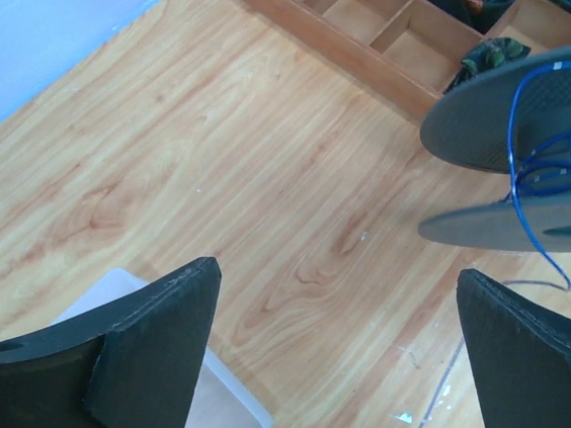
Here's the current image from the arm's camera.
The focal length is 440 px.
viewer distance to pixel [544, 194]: 0.21 m.
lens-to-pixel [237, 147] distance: 0.45 m.
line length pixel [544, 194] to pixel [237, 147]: 0.30 m.
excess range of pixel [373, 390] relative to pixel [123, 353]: 0.27 m.
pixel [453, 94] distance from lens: 0.21 m.
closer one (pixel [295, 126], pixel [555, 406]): Pixel [555, 406].
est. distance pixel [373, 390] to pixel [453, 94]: 0.26 m.
